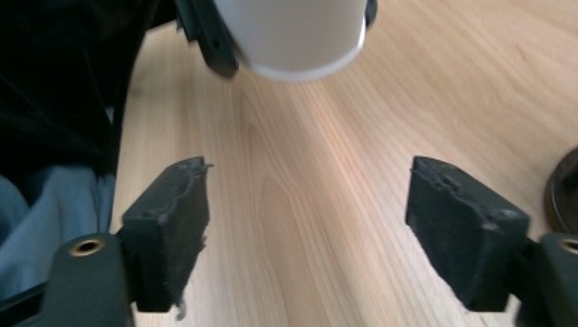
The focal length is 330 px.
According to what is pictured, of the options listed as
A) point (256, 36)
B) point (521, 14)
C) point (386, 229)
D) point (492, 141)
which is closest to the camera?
point (256, 36)

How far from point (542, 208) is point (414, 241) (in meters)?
0.072

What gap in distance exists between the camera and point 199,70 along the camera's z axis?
0.353 m

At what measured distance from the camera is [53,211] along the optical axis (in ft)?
0.731

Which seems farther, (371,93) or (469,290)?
(371,93)

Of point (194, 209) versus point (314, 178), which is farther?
point (314, 178)

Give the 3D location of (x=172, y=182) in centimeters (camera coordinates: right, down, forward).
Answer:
(-3.0, 0.5, 8.3)

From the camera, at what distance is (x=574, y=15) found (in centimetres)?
27.1

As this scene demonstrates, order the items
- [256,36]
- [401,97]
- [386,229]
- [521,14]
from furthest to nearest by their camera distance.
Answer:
[521,14], [401,97], [386,229], [256,36]

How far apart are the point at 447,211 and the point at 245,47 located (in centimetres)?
9.4

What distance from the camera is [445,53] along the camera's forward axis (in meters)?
0.279

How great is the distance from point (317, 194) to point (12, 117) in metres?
0.274

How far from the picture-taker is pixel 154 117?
1.050 ft

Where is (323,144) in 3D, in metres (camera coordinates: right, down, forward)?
(0.026, -0.015, 0.248)

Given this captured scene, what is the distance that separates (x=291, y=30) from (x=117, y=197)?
0.219 metres

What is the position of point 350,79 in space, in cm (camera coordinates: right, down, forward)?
(5.4, -7.4, 28.6)

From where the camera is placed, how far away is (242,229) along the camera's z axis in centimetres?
21.8

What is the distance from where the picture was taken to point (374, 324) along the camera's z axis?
166 millimetres

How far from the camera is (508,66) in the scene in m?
0.253

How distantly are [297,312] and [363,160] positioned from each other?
0.360 ft

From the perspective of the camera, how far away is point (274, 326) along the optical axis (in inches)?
6.92

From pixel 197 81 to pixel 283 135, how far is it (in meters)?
0.137

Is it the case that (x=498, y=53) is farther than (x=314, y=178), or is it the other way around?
(x=498, y=53)
